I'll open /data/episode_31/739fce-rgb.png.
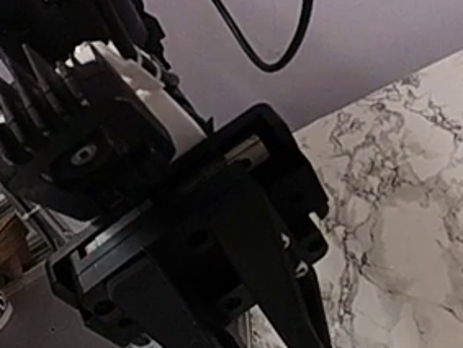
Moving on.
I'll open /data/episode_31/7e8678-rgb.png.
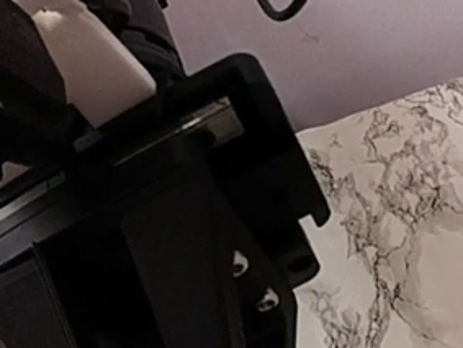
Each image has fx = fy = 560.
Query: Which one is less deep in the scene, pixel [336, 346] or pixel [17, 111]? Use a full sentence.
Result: Pixel [336, 346] and pixel [17, 111] differ in depth, and the closer of them is pixel [17, 111].
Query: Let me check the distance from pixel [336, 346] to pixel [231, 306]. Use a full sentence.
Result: A string stretched from pixel [336, 346] to pixel [231, 306] would measure 28.8 cm.
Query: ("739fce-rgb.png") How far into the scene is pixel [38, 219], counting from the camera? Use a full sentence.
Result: Pixel [38, 219] appears at a camera distance of 78.3 cm.
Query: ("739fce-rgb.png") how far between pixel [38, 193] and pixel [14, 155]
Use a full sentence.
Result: Pixel [14, 155] lies at a distance from pixel [38, 193] of about 1.5 cm.
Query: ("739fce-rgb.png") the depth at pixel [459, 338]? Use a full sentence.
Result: The distance between the lens and pixel [459, 338] is 32.2 cm.
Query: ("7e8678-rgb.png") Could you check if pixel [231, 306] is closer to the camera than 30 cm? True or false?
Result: true
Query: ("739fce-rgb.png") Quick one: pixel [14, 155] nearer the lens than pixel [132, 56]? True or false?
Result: true
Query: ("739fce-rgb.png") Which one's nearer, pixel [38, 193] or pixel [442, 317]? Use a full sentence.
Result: Out of pixel [38, 193] and pixel [442, 317], closest to the camera is pixel [38, 193].
